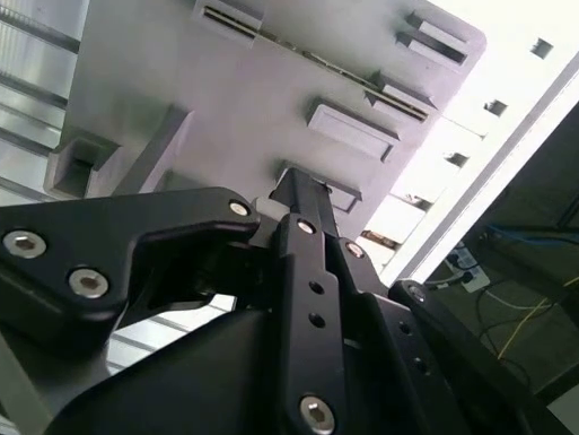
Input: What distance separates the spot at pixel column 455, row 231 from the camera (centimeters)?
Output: roughly 33.6 cm
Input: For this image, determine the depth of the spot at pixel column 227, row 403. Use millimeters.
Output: roughly 69 mm
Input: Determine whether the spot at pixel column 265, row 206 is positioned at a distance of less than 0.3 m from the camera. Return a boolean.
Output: true
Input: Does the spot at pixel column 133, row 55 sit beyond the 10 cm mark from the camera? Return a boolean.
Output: true
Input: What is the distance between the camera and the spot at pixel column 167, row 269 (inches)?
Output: roughly 4.1 in
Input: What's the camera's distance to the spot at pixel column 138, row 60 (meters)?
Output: roughly 0.266 m
